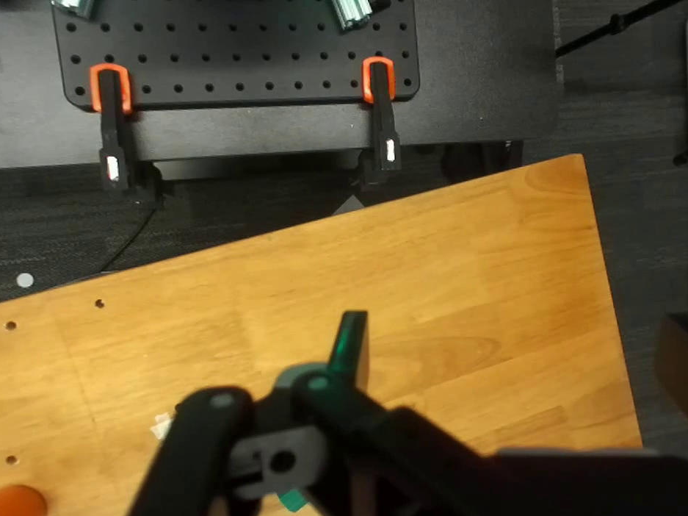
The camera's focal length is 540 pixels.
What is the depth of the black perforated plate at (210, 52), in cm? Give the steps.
Actual span ≈ 30.3 cm
Edge pixels: (60, 56), (416, 47)
Span in the image = √((416 - 60)² + (56 - 47)²) = 356 px
Distance = focal length · actual span / span in the image = 540 · 30.3 / 356 = 46.0 cm
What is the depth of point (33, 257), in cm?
115.2
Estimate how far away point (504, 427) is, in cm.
64.8
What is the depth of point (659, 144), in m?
1.541
